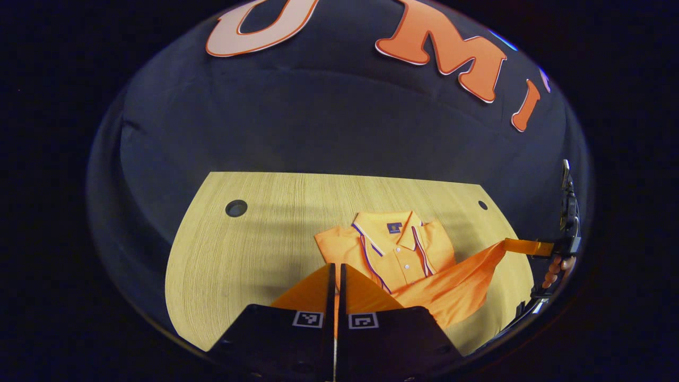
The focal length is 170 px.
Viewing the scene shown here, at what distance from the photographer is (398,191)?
1.647 ft

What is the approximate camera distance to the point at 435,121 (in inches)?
13.90

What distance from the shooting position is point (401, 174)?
1.735ft

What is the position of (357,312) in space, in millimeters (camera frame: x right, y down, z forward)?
(10, 71, 69)

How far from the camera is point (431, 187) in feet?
1.817

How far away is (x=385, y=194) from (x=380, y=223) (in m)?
0.126

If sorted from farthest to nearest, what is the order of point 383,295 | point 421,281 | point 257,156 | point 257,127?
point 257,156 → point 257,127 → point 421,281 → point 383,295

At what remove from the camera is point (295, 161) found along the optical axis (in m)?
0.433

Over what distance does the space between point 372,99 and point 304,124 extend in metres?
0.163

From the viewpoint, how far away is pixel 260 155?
0.396 metres

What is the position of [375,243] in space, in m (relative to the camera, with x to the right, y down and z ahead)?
(0.078, 0.117, 0.341)

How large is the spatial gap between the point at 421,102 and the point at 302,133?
294mm

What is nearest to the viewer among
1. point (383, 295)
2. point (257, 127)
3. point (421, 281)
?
point (383, 295)

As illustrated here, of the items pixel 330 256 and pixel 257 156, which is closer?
pixel 330 256

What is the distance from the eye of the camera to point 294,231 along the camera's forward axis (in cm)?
34.4

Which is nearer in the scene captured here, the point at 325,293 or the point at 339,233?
the point at 325,293

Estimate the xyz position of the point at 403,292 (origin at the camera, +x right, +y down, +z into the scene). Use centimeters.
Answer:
(12.0, 20.7, 24.9)

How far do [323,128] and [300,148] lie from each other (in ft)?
0.277

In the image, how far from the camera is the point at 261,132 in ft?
1.110

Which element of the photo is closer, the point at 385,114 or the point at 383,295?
the point at 383,295

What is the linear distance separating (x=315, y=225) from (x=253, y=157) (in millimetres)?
258

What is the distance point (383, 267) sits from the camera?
30.4 cm

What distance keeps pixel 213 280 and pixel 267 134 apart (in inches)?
14.75
